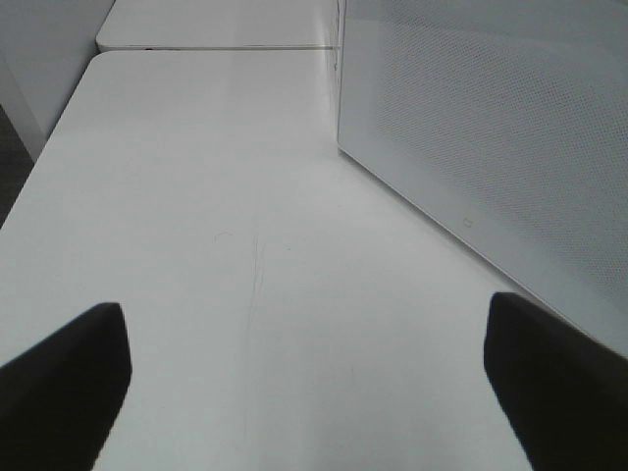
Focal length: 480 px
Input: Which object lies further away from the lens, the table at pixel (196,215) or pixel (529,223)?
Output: The table at pixel (196,215)
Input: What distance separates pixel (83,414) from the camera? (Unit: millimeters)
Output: Approx. 99 mm
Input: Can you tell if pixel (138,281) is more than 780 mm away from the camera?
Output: No
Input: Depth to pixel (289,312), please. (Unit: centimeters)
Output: Approx. 39.8 cm
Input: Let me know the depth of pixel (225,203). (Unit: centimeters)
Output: Approx. 48.5 cm
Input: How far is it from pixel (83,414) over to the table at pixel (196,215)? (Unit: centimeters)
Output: Approx. 38.3 cm
